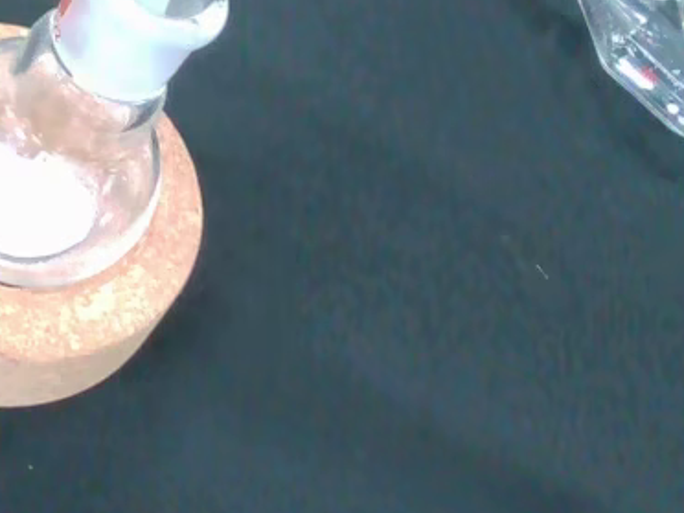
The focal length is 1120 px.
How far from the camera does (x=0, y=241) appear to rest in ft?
0.701

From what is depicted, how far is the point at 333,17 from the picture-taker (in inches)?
13.23

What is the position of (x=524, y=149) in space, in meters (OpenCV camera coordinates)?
(0.056, -0.032, 0.348)

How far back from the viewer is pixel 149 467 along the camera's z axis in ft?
0.816

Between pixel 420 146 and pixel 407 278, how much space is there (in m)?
0.045

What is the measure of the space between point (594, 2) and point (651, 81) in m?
0.032

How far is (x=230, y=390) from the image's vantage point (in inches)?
10.50

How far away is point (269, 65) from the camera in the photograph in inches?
12.48

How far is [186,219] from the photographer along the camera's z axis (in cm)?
24.5

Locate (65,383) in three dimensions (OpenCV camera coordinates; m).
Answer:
(-0.058, 0.027, 0.234)

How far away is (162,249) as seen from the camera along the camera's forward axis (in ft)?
0.780

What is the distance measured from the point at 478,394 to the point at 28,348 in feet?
0.425

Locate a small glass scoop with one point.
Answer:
(646,21)

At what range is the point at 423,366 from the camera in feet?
0.970

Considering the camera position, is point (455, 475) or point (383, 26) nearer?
point (455, 475)

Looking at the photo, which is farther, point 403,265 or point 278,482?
point 403,265

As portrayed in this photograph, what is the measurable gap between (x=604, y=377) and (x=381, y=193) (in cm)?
8.3

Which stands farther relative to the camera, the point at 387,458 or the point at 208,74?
the point at 208,74

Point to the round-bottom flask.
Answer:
(37,175)
